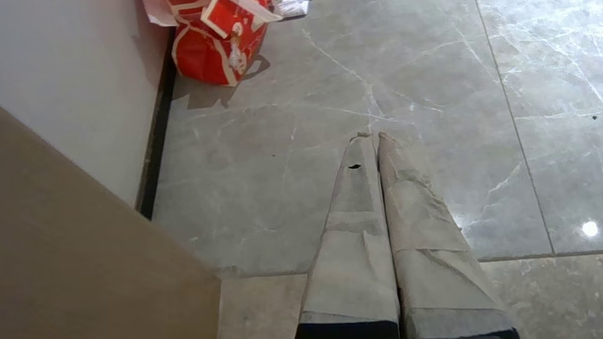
depth to point [190, 99]	38.4 in
point [285, 246] camera distance	30.5 in
camera-to-point [313, 198] distance	32.1 in
depth to point [285, 245]	30.5 in
dist point [313, 198] to point [285, 246]	4.3 in
point [526, 1] depth (from camera)	39.9 in
